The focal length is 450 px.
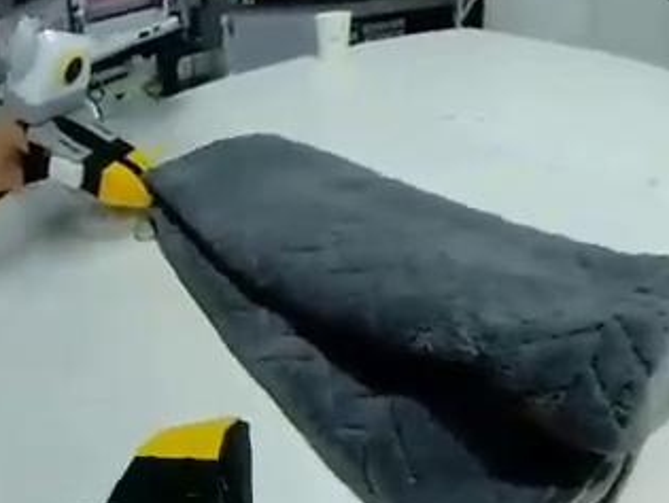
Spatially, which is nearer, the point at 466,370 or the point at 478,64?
the point at 466,370

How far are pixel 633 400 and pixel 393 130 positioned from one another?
1.288 feet

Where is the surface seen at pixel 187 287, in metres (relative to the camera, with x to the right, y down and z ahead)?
(-0.098, 0.023, 0.285)

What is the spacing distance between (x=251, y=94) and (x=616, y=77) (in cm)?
58.4

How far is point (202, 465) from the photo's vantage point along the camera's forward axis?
0.289 feet

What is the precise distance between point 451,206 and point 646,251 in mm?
136

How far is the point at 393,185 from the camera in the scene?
0.272 meters

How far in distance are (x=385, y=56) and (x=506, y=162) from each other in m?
0.489

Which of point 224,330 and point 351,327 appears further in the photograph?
point 224,330

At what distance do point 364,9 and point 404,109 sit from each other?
74.16 inches

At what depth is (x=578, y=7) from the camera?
1952mm

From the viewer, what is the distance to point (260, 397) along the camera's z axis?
0.680 feet

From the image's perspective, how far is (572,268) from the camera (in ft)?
0.551

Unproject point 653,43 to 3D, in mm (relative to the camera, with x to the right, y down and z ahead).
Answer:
(1604, -1135, 1750)

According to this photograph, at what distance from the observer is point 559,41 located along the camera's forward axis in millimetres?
2129

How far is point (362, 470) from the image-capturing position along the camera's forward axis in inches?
6.22

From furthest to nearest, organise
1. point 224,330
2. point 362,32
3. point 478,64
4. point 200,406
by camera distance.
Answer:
point 362,32 → point 478,64 → point 224,330 → point 200,406

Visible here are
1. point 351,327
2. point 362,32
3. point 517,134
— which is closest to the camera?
point 351,327

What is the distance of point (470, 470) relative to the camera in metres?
0.138

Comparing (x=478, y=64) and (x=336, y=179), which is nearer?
(x=336, y=179)

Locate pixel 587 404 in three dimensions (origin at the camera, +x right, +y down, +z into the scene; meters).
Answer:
(0.069, 0.046, 0.109)

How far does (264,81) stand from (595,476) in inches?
28.14

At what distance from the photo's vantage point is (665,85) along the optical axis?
0.546m
